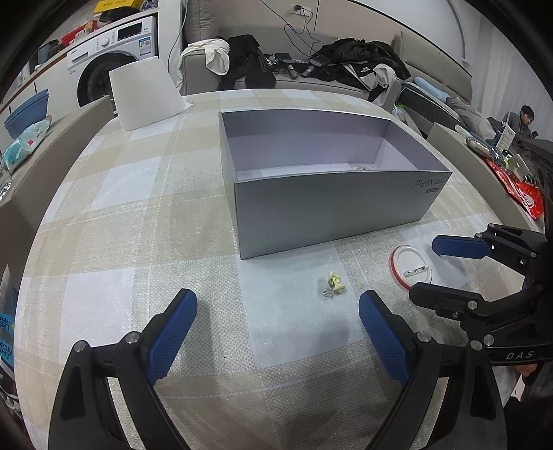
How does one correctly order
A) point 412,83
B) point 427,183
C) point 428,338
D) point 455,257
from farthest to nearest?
1. point 412,83
2. point 455,257
3. point 427,183
4. point 428,338

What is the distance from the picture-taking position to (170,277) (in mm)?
126

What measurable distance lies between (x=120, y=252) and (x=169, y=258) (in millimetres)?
47

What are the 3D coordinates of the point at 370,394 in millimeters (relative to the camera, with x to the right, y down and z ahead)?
(55, 91, 90)

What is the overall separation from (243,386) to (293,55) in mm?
1580

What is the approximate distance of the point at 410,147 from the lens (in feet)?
0.563

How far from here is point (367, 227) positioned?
156 millimetres

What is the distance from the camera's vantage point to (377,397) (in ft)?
0.287

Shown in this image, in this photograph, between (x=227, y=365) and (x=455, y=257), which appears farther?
(x=455, y=257)

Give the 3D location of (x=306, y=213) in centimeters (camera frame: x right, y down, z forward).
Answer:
(1.7, -1.3, 12.1)

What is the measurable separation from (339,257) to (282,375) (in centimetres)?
8.9

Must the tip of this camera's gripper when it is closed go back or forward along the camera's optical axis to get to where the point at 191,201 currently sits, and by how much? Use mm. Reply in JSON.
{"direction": "forward", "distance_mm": 39}

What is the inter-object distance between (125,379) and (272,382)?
0.076 meters

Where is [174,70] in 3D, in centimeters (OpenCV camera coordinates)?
(-57.6, -93.5, 82.0)

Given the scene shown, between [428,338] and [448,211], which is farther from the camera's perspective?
[448,211]

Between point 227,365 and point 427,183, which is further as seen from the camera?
point 427,183

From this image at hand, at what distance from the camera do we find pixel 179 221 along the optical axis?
156 mm

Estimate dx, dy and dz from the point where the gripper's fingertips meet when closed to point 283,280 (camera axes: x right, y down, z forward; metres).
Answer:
(0.005, -0.007, 0.003)

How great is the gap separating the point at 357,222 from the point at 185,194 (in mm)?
145

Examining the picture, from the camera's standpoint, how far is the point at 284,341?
11.0 cm

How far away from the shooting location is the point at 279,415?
8.2cm

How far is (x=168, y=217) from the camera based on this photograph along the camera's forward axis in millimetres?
157

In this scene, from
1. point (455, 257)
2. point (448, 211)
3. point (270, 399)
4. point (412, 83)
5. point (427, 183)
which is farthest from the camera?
point (412, 83)

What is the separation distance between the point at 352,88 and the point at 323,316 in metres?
1.393

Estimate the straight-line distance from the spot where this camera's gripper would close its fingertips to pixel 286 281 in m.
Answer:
0.009

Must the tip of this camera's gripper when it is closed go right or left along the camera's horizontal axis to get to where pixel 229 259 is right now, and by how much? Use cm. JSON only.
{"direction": "left", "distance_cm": 3.1}

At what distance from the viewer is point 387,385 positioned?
0.302 feet
